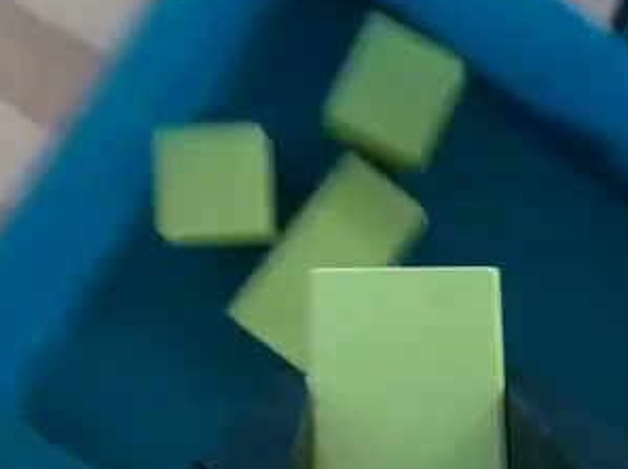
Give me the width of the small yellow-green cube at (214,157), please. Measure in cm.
3.1 cm
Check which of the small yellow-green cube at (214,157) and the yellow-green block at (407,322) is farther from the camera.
the small yellow-green cube
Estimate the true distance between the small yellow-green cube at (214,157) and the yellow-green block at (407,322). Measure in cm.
9.8 cm
